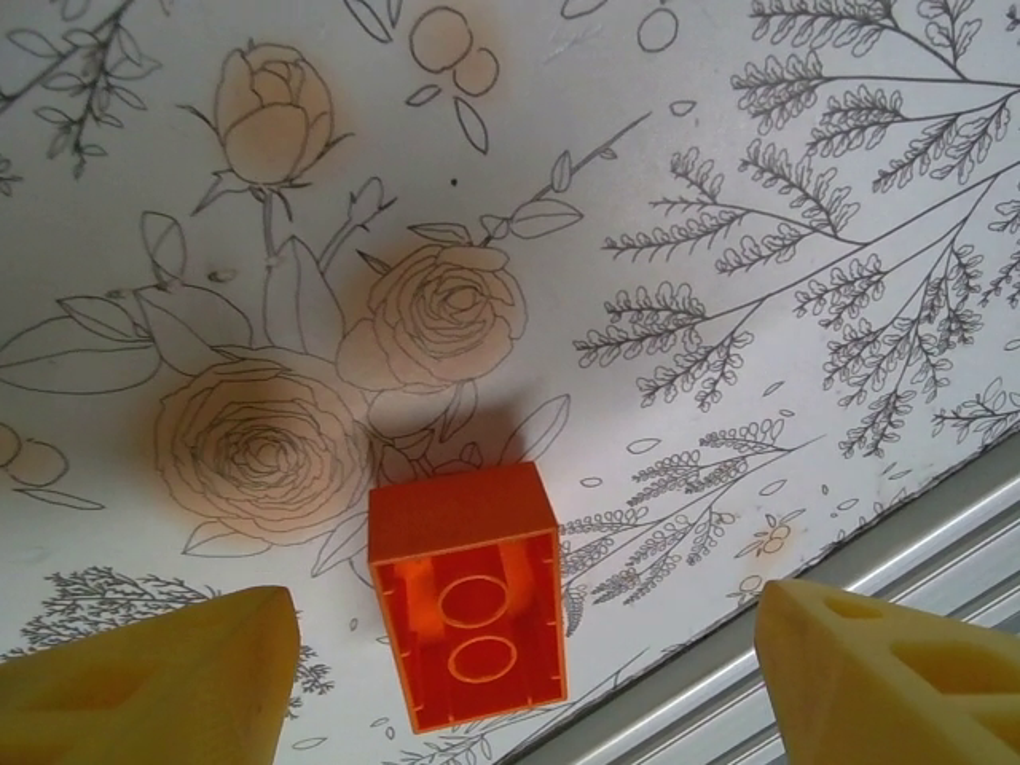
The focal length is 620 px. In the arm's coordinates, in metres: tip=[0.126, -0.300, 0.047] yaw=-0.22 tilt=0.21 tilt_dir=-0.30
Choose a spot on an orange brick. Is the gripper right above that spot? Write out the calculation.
Orange brick: at (462, 545)
Where the gripper would land: (507, 544)
Offset right in the image ≈ -0.008 m
Offset up in the image ≈ 0.003 m
Image right, in the arm's axes = (cos(yaw), sin(yaw)) = (cos(-0.22), sin(-0.22)) = (0.976, -0.218)
Image up, in the arm's axes = (-sin(yaw), cos(yaw)) = (0.218, 0.976)
Move = offset right × image right + offset up × image up = -0.008 × (0.976, -0.218) + 0.003 × (0.218, 0.976) = (-0.007, 0.005) m
Goal = tip + move = (0.126, -0.300) + (-0.007, 0.005) = (0.119, -0.295) m
Length of the move = √((-0.007)² + 0.005²) = 0.009 m
Lined up (within 0.02 m)? 0.009 < 0.02, so yes
